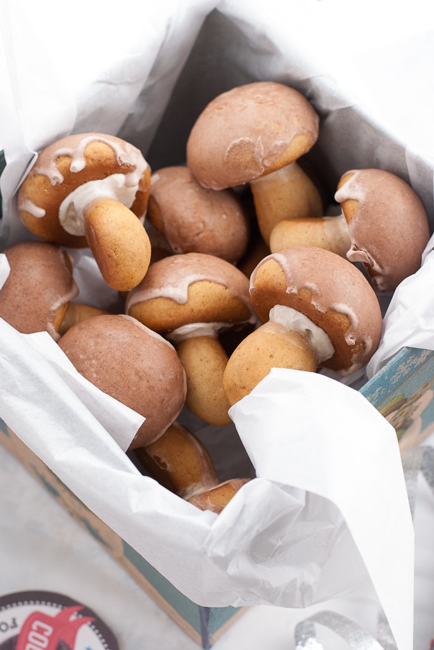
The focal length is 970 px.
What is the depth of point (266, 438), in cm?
27.2
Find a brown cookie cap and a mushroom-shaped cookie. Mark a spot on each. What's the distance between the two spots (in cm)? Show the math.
Brown cookie cap: pixel (130, 369), depth ≈ 29.7 cm
Mushroom-shaped cookie: pixel (195, 320), depth ≈ 31.5 cm
Gap across the image ≈ 2.5 cm
Depth gap = 31.5 − 29.7 = 1.8 cm
Distance = √(gap across the image² + depth gap²) = √(2.5² + 1.8²) = 3.1 cm
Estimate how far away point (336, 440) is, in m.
0.266
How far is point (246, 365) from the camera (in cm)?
29.6
